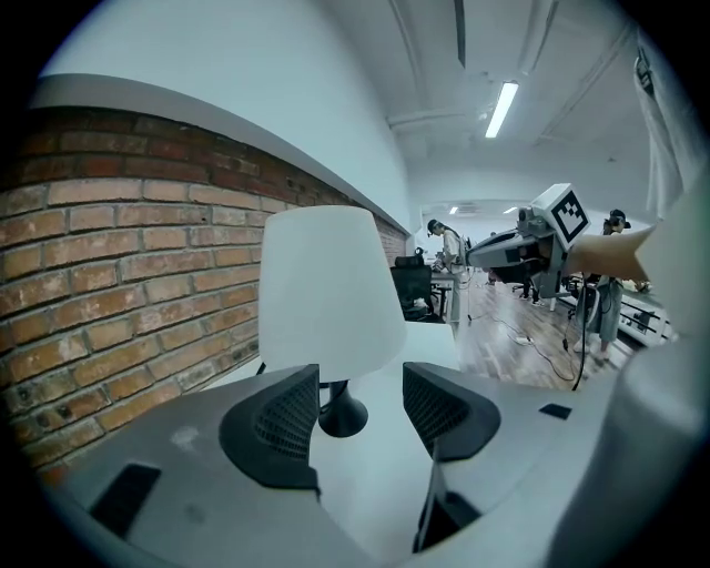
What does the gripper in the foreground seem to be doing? Reaching for a table lamp
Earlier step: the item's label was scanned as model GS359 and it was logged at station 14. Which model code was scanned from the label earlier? The model code scanned was GS359.
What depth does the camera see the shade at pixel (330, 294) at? 15.4 centimeters
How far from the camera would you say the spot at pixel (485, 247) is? 21.5 centimeters
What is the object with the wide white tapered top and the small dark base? A table lamp
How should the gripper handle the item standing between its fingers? Grip it gently by its dark stem or base so the white top isn't dented.
